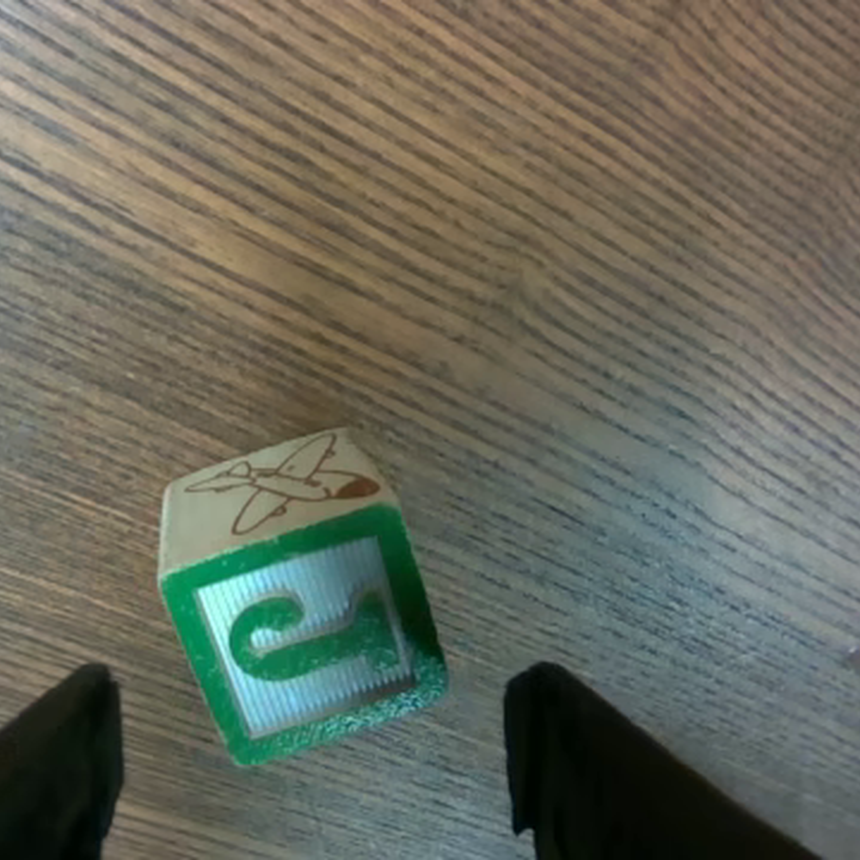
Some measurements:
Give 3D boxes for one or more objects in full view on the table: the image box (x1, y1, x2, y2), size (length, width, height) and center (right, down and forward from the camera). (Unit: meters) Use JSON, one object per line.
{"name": "green wooden letter block", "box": [160, 430, 447, 764], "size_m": [0.030, 0.029, 0.033], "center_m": [-0.019, 0.020, 0.105]}

